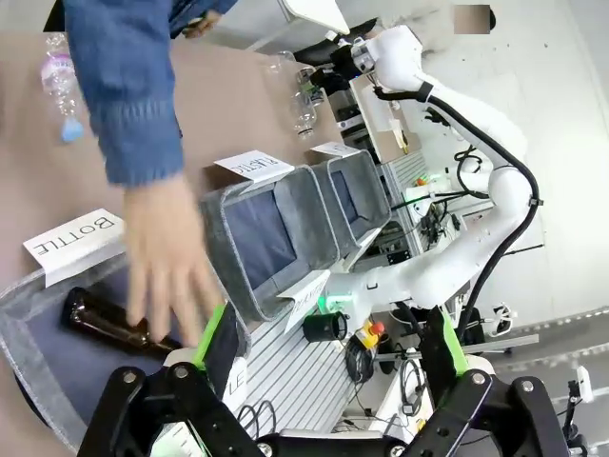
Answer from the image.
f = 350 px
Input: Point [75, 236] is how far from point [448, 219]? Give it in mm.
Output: 2808
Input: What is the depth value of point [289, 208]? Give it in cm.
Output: 76.0
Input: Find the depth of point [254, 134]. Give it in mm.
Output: 749
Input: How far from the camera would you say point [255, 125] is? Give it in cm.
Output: 76.0
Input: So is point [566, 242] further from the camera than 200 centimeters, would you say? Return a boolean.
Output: true
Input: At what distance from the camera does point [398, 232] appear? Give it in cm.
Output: 206.9
